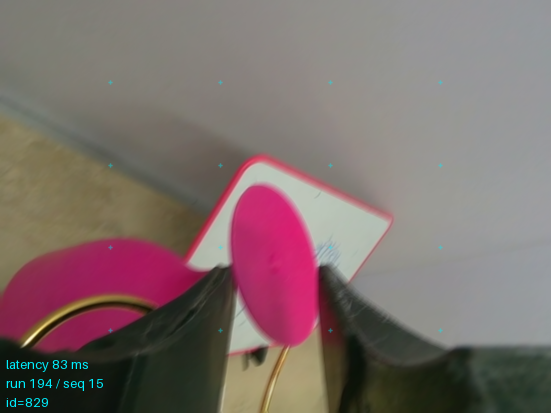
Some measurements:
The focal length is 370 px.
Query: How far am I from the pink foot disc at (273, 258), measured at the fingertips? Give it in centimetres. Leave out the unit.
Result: 1.6
